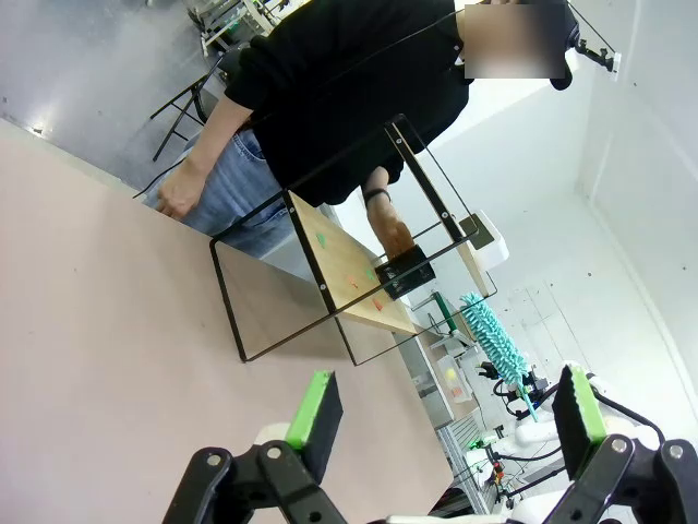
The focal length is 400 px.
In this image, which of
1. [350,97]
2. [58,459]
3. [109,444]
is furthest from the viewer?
[350,97]

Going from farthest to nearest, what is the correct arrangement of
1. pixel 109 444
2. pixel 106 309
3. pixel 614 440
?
pixel 106 309, pixel 109 444, pixel 614 440

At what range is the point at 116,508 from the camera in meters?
0.28

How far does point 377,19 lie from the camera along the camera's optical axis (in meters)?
0.63

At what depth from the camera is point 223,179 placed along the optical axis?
771mm

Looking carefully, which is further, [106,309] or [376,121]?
[376,121]

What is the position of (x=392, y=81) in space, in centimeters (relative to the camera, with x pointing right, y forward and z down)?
(8.4, 70.4, -36.0)

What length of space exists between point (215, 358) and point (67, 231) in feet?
1.03

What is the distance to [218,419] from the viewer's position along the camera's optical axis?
52.5 cm

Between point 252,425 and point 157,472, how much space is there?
0.809ft

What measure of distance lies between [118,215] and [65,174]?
0.11m

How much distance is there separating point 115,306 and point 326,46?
55.5 cm

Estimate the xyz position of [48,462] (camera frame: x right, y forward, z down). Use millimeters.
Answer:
(-257, 237, 166)

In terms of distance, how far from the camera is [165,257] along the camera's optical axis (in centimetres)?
62.3

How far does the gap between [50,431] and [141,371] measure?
0.17 metres

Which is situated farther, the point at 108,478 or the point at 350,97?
the point at 350,97

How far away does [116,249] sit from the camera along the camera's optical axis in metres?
0.50

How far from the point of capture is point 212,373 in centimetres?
57.9

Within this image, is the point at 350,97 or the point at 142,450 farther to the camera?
the point at 350,97

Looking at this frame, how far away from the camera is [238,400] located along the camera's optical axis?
60.4 centimetres

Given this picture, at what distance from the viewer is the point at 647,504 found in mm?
75

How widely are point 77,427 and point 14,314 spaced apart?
0.409 ft

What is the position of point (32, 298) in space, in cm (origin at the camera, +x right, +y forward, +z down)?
(-32.6, 31.3, 3.2)
